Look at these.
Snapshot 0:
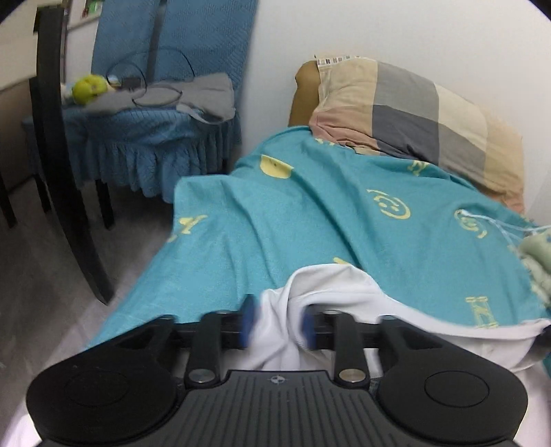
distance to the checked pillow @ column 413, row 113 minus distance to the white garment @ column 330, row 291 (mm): 315
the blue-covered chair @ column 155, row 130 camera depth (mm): 468
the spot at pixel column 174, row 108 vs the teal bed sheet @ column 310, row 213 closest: teal bed sheet @ column 310, row 213
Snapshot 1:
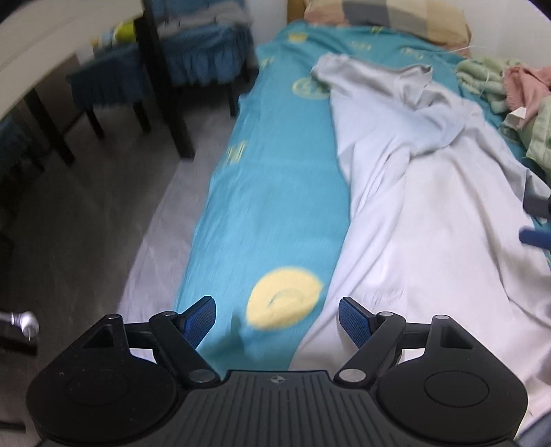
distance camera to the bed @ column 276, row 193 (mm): 272
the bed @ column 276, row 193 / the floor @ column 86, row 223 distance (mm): 855
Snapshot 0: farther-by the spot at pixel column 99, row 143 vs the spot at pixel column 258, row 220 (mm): 310
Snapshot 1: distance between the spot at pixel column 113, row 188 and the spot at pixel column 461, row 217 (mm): 1046
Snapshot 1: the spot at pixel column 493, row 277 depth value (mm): 194
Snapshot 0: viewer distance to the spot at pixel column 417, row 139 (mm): 428
